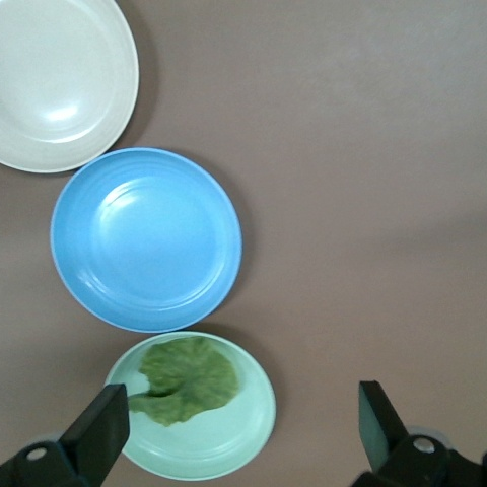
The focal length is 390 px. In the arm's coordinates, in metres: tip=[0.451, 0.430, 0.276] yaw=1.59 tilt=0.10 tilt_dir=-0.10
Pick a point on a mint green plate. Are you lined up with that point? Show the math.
Mint green plate: at (205, 446)
Where the gripper would land: (260, 243)
Error right in the picture ≈ -0.073 m
Error up in the picture ≈ -0.257 m
Picture right, in the arm's axes = (cos(yaw), sin(yaw)) = (cos(1.59), sin(1.59)) = (-0.019, 1.000)
Picture up, in the arm's axes = (-sin(yaw), cos(yaw)) = (-1.000, -0.019)
Move = error right × picture right + error up × picture up = -0.073 × (-0.019, 1.000) + (-0.257) × (-1.000, -0.019) = (0.258, -0.068) m
New position = tip + move = (0.451, 0.430) + (0.258, -0.068) = (0.709, 0.362) m
Length of the move = √(0.258² + (-0.068)²) = 0.267 m
Lined up (within 0.02 m)? 0.267 ≥ 0.02, so no
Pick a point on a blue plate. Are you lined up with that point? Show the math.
Blue plate: at (147, 228)
Where the gripper would land: (260, 243)
Error right in the picture ≈ -0.123 m
Error up in the picture ≈ 0.019 m
Picture right, in the arm's axes = (cos(yaw), sin(yaw)) = (cos(1.59), sin(1.59)) = (-0.019, 1.000)
Picture up, in the arm's axes = (-sin(yaw), cos(yaw)) = (-1.000, -0.019)
Move = error right × picture right + error up × picture up = -0.123 × (-0.019, 1.000) + 0.019 × (-1.000, -0.019) = (-0.017, -0.123) m
New position = tip + move = (0.451, 0.430) + (-0.017, -0.123) = (0.434, 0.307) m
Length of the move = √((-0.017)² + (-0.123)²) = 0.124 m
Lined up (within 0.02 m)? 0.124 ≥ 0.02, so no
